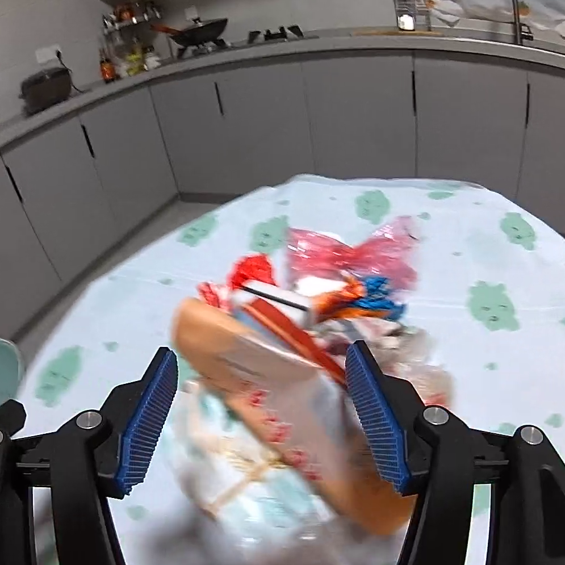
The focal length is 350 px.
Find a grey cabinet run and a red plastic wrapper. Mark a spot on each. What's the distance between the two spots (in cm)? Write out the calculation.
Grey cabinet run: pixel (358, 96), depth ≈ 114.6 cm
Red plastic wrapper: pixel (314, 255), depth ≈ 29.0 cm
Difference across the image ≈ 68.6 cm
Depth difference = 114.6 - 29.0 = 85.6 cm
Distance = sqrt(difference across the image^2 + depth difference^2) = sqrt(68.6^2 + 85.6^2) = 109.7 cm
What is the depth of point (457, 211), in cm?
35.9
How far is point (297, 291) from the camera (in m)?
0.296
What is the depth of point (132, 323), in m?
0.309
